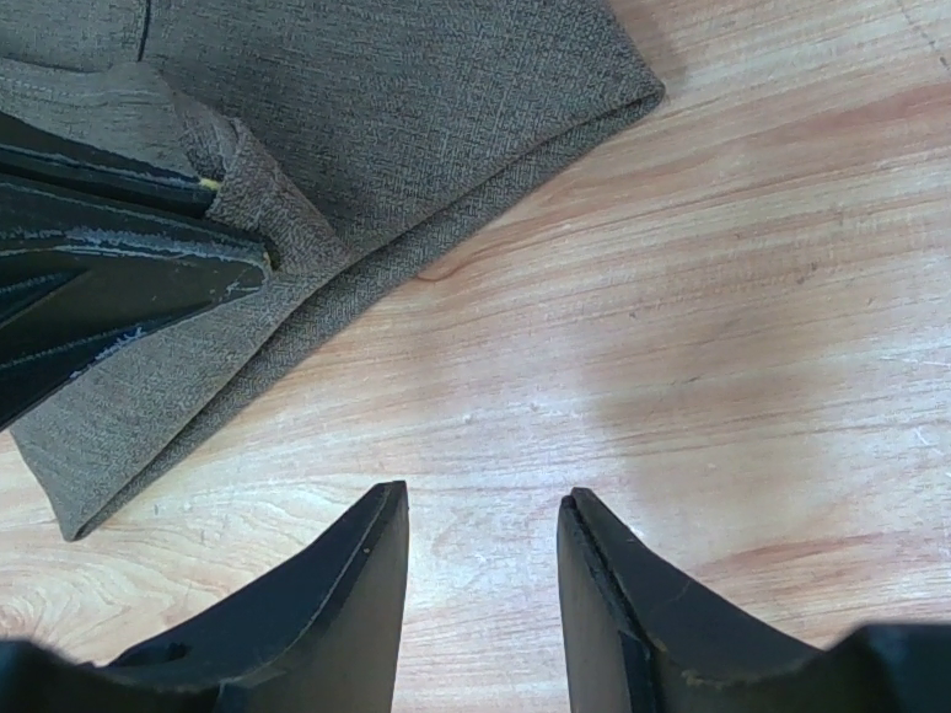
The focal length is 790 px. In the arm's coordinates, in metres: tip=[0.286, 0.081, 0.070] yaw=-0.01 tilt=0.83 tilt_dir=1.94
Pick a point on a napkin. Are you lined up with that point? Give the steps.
Napkin: at (445, 85)
Spot straight below the gripper: (567, 453)
Error right in the picture ≈ -0.029 m
Error up in the picture ≈ 0.092 m
Picture right, in the arm's axes = (cos(yaw), sin(yaw)) = (cos(-0.01), sin(-0.01)) = (1.000, -0.010)
Picture up, in the arm's axes = (-sin(yaw), cos(yaw)) = (0.010, 1.000)
Move = error right × picture right + error up × picture up = -0.029 × (1.000, -0.010) + 0.092 × (0.010, 1.000) = (-0.028, 0.092) m
Goal = tip + move = (0.286, 0.081) + (-0.028, 0.092) = (0.258, 0.173) m
Distance to move = √((-0.028)² + 0.092²) = 0.096 m
Lined up (within 0.02 m)? 0.096 ≥ 0.02, so no
